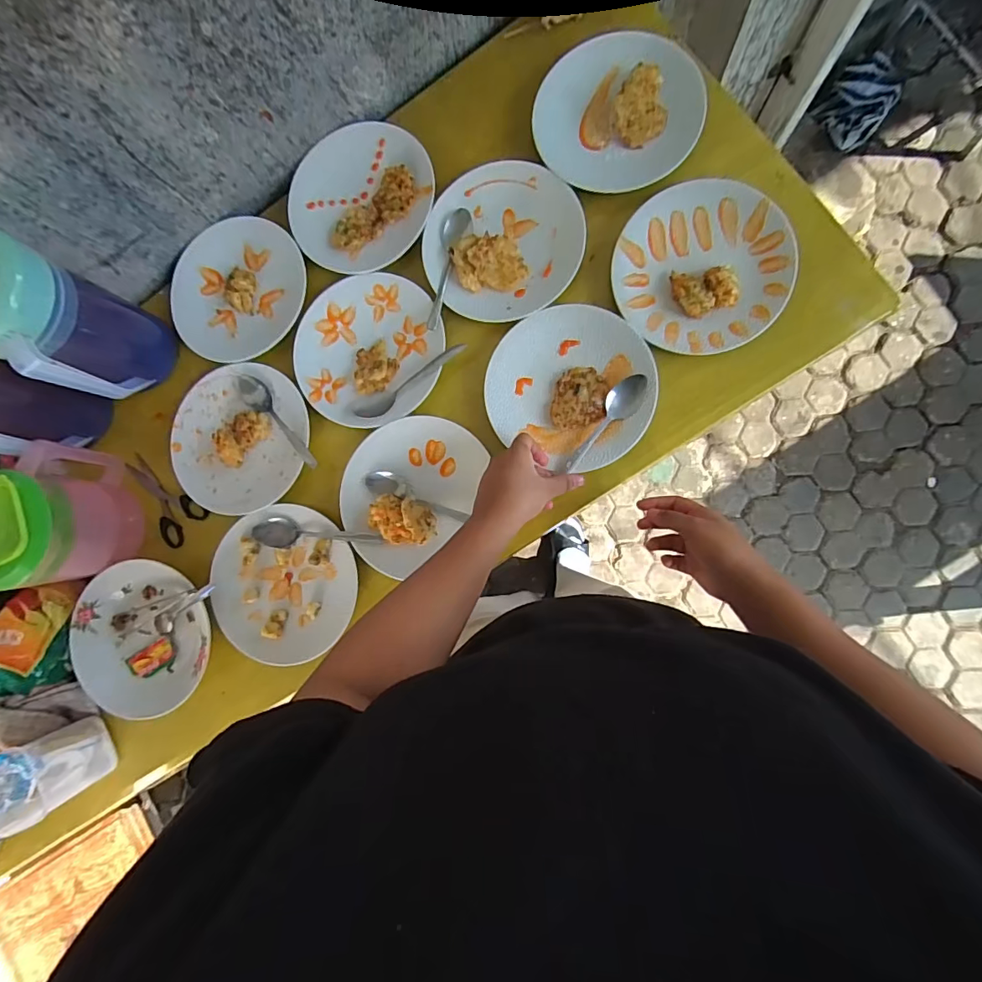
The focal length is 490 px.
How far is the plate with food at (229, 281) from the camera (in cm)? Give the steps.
Edges: (238, 216), (238, 363)
Physical span across the line of sight ≈ 20.6 cm
Apparent span = 363 - 216 = 147 px
Distance from the camera = focal length * physical span / apparent span = 490 * 20.6 / 147 = 68.7 cm
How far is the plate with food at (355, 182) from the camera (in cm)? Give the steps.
Edges: (359, 121), (358, 274)
Physical span across the line of sight ≈ 21.0 cm
Apparent span = sqrt((359 - 358)^2 + (274 - 121)^2) = 153 px
Distance from the camera = focal length * physical span / apparent span = 490 * 21.0 / 153 = 67.3 cm
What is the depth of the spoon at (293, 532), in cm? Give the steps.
Edges: (250, 537), (381, 537)
Physical span across the line of sight ≈ 16.8 cm
Apparent span = 381 - 250 = 131 px
Distance from the camera = focal length * physical span / apparent span = 490 * 16.8 / 131 = 62.8 cm
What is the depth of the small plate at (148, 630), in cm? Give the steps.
Edges: (139, 558), (139, 721)
Physical span across the line of sight ≈ 21.7 cm
Apparent span = 721 - 558 = 163 px
Distance from the camera = focal length * physical span / apparent span = 490 * 21.7 / 163 = 65.2 cm
